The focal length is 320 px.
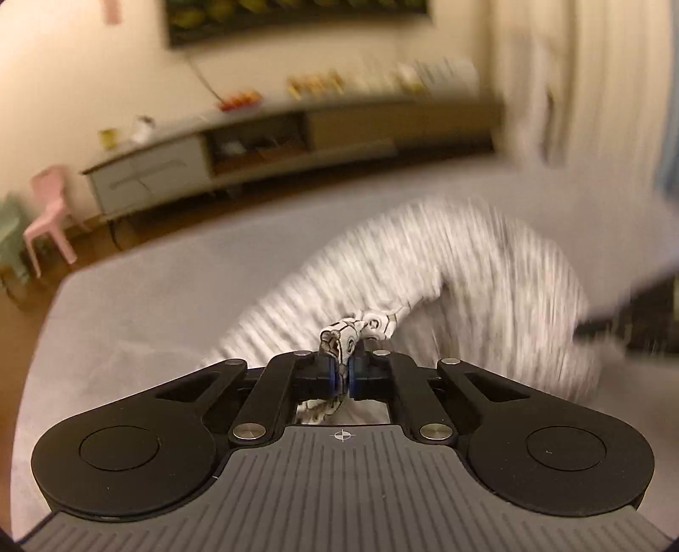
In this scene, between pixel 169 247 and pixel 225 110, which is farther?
pixel 225 110

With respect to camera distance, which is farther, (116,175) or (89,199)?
(89,199)

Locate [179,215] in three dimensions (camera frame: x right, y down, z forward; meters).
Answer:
(-0.878, -0.278, 1.510)

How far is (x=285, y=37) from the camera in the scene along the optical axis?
1351 millimetres

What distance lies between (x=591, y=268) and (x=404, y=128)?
4.564 ft

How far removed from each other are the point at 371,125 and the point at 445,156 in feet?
1.741

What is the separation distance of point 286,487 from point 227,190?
1.733 m

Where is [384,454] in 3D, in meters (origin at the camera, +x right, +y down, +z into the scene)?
(0.008, 0.038, 0.056)

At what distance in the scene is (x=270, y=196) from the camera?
154.9 centimetres

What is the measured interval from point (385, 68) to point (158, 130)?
1.286 metres

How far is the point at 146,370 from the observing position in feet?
0.786

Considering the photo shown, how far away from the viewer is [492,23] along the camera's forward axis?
1.504m

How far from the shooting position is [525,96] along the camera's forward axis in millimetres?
1473

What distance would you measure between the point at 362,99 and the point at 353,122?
0.124 meters

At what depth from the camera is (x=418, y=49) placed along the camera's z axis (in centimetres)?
156.7

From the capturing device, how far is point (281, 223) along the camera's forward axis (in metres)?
0.412

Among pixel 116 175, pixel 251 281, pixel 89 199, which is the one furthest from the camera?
pixel 89 199

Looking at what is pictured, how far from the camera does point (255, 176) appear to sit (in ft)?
4.761

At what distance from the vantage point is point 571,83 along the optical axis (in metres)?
1.347

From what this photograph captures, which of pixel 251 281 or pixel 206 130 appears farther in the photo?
pixel 206 130

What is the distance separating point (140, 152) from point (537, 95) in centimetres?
216.7

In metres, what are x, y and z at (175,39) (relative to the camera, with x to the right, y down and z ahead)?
(-0.854, -1.151, 1.111)

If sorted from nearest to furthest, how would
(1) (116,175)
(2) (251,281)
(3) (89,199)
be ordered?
(2) (251,281) → (1) (116,175) → (3) (89,199)
